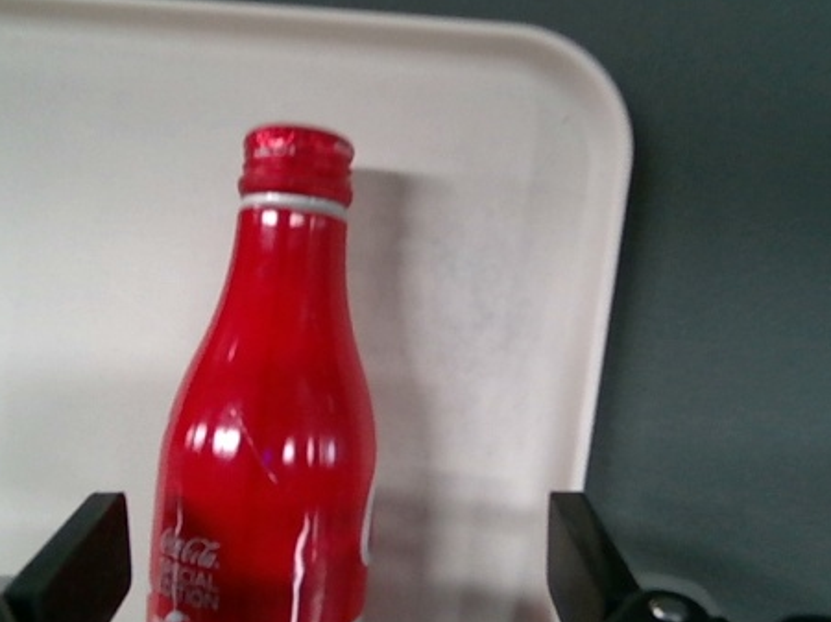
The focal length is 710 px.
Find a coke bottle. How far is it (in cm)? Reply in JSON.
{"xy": [263, 504], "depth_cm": 14.1}
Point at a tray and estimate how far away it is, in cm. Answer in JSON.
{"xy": [8, 159], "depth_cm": 23.0}
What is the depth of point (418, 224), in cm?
20.4
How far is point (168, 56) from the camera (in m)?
0.225
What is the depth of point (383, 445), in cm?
19.8
